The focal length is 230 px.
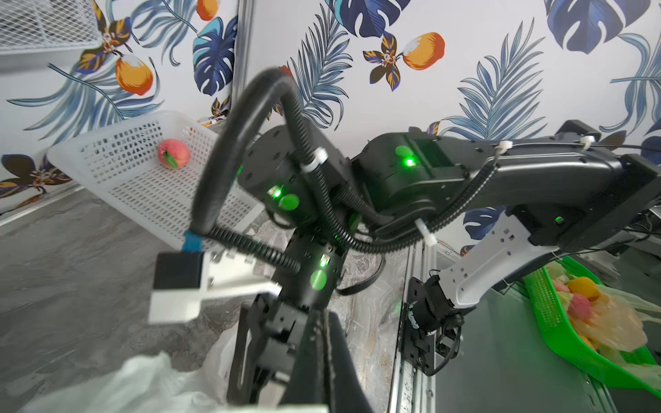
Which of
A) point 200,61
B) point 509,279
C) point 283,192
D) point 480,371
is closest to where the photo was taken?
point 283,192

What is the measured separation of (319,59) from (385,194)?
0.585m

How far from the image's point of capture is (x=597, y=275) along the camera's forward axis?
79.4cm

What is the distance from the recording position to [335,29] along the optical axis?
1.957 ft

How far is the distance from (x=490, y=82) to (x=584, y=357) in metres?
0.672

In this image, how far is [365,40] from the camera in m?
0.581

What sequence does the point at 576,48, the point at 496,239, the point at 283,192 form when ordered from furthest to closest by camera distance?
1. the point at 576,48
2. the point at 496,239
3. the point at 283,192

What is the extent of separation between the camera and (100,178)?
48.1 centimetres

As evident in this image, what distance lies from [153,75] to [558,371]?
3.957 feet

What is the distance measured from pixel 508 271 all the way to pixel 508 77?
0.399 m

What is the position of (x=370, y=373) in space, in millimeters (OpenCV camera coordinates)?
(86, 320, 443)

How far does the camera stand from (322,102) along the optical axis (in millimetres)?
712

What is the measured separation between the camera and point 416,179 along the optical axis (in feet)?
0.620

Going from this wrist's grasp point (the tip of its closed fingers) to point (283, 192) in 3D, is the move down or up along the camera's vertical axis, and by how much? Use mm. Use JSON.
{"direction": "up", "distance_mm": 52}

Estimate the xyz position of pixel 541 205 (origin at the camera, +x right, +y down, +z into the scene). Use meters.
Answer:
(0.256, 0.012, 0.274)

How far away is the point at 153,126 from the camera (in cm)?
54.8

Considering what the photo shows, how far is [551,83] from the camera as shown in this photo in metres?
0.480

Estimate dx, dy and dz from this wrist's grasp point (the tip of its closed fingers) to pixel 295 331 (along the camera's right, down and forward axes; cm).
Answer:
(-2.4, 4.9, 8.4)

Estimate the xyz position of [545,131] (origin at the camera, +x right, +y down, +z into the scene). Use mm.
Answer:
(500, -135, 524)

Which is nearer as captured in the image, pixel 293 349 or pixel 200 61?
pixel 293 349

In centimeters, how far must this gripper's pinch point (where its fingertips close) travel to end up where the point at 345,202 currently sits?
10.6

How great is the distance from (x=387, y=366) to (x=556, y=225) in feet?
1.231

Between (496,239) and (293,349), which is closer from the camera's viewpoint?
(293,349)

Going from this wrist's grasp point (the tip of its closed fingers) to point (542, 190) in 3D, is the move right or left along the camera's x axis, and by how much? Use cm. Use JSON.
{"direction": "right", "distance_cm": 20.5}

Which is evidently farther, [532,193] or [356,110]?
[356,110]

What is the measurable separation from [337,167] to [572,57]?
591 mm

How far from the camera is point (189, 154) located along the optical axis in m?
0.599
